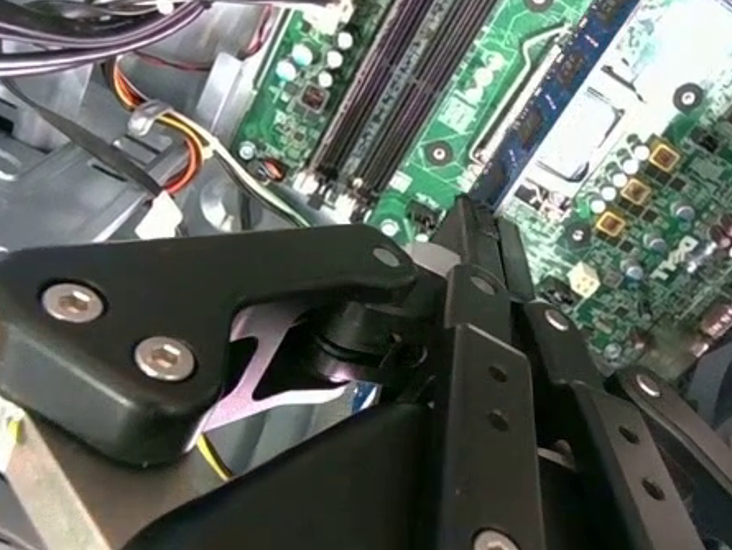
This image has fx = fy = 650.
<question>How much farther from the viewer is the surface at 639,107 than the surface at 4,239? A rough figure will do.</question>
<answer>0.06 metres</answer>
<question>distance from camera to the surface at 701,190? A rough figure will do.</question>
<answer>0.28 metres</answer>
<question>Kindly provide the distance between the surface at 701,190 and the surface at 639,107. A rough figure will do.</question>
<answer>0.05 metres</answer>
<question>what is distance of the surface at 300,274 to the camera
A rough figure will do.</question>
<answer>0.10 metres</answer>
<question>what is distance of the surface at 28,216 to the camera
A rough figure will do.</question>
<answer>0.21 metres</answer>
